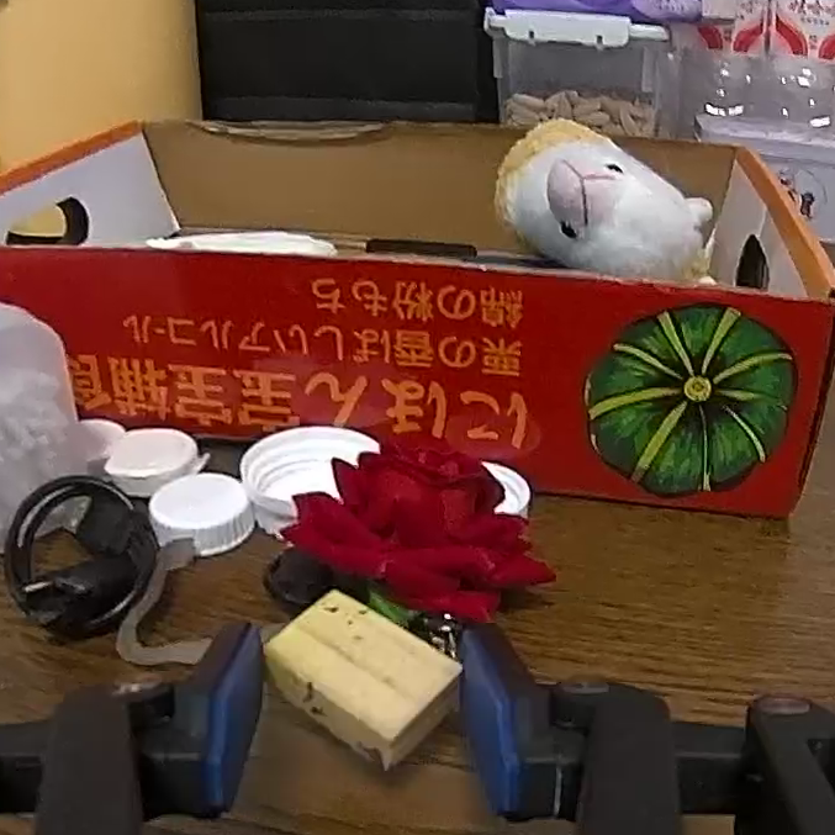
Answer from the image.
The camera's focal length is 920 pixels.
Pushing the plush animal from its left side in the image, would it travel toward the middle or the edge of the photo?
the edge

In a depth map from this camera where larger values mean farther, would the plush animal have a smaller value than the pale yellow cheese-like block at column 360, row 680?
no

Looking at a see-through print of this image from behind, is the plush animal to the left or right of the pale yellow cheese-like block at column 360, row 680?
left

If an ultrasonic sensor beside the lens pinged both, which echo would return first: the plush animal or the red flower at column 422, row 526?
the red flower

